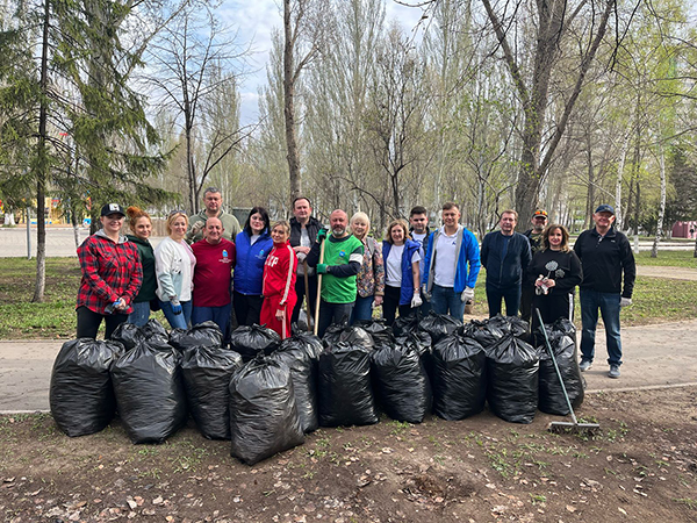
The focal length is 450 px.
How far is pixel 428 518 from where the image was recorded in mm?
2445

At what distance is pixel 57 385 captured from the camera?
328cm

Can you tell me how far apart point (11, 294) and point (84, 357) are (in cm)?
783

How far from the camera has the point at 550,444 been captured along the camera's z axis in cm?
325

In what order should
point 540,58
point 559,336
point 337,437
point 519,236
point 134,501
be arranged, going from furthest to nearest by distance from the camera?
1. point 540,58
2. point 519,236
3. point 559,336
4. point 337,437
5. point 134,501

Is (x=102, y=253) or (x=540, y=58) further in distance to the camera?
(x=540, y=58)

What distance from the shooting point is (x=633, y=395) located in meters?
4.29

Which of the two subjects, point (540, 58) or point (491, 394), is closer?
point (491, 394)

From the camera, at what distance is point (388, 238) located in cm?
510

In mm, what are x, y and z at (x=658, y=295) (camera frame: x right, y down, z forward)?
(7180, 795, 10445)

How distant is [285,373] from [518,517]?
1614 mm

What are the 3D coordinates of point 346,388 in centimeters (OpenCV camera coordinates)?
(-1, 96, 340)

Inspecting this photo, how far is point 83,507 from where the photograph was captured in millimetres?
2520

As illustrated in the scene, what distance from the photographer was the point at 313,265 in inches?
183

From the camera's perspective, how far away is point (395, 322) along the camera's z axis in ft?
15.6

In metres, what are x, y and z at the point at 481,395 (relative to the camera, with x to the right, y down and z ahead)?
(1.09, 1.10, 3.69)

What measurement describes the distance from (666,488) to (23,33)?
10.9m

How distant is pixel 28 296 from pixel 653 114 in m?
21.3

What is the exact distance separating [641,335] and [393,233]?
4.50 meters

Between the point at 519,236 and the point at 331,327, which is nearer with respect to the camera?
the point at 331,327

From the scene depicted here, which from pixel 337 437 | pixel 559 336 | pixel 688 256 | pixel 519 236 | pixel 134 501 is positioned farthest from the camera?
pixel 688 256

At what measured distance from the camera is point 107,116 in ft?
27.9

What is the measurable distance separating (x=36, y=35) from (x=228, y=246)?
6.99m
